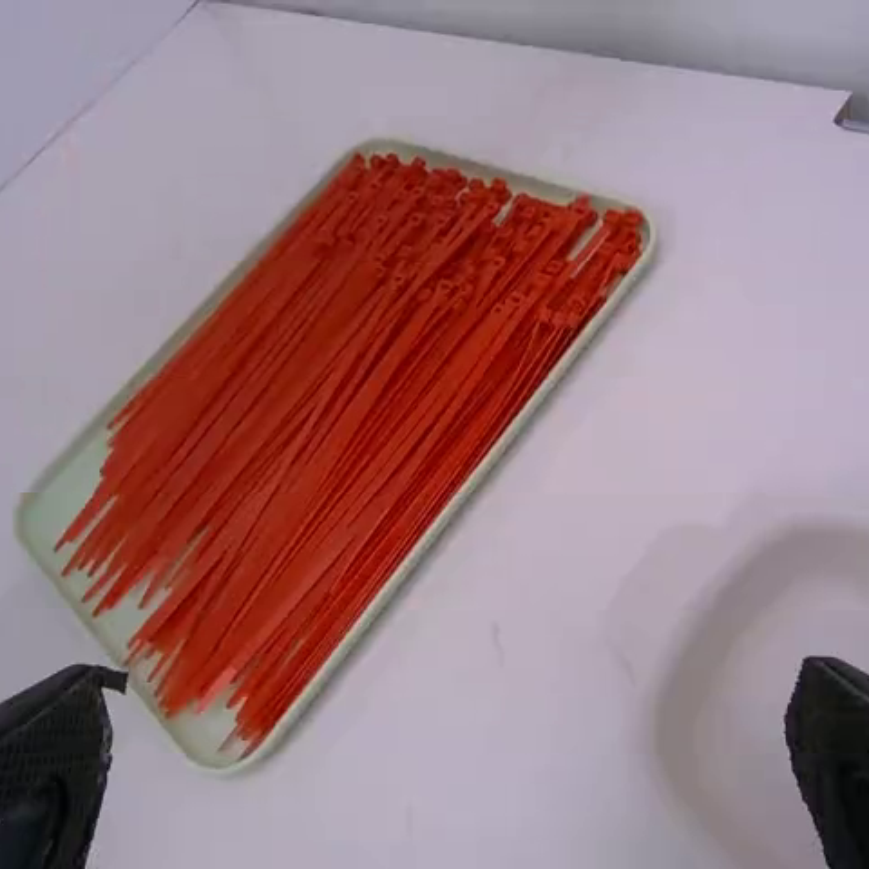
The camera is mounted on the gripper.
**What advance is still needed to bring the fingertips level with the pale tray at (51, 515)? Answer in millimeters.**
316 mm

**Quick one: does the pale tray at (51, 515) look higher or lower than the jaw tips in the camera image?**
higher

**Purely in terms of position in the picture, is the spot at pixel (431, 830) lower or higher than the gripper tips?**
lower

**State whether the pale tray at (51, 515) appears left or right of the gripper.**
left

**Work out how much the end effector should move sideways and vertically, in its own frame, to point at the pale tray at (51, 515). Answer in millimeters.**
258 mm left / 167 mm down

